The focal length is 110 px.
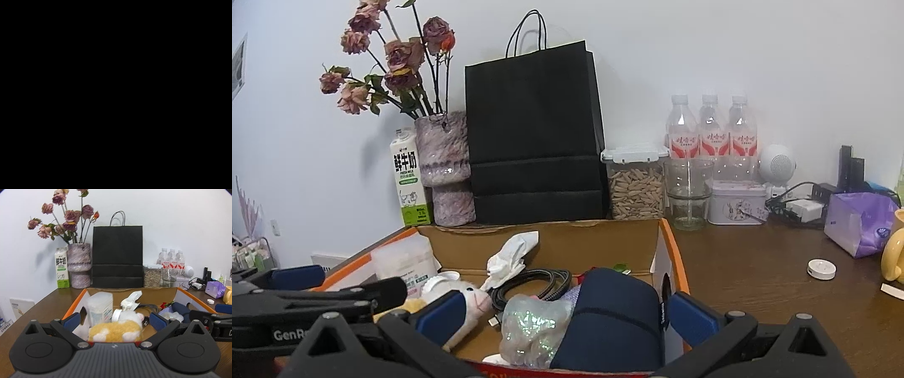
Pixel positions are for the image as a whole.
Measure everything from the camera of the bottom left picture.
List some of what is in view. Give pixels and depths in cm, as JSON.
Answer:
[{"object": "yellow-and-white plush toy", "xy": [116, 330], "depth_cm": 17.5}, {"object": "black paper bag", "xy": [117, 256], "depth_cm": 51.9}, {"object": "translucent plastic tub", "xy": [100, 307], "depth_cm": 22.6}]

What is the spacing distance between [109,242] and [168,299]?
371 millimetres

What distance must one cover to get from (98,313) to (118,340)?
79mm

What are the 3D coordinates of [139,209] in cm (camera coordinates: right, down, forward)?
(14.6, -46.8, 53.2)

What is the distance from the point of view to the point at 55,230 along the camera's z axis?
46.3 cm

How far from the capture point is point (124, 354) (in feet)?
0.166

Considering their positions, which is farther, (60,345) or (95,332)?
(95,332)

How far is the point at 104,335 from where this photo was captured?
168mm

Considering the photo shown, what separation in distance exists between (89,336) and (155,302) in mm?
266

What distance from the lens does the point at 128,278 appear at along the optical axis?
0.541 m

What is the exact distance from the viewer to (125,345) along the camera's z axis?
0.194 ft

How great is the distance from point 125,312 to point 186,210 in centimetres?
81.3

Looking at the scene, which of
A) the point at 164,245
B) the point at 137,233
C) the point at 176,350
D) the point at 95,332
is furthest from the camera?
the point at 164,245

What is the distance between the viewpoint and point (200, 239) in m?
0.564

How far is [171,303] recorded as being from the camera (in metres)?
0.272

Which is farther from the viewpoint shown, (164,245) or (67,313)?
(164,245)

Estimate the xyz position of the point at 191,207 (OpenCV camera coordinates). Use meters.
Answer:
(0.573, -0.583, 0.492)

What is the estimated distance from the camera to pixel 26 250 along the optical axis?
0.601 meters
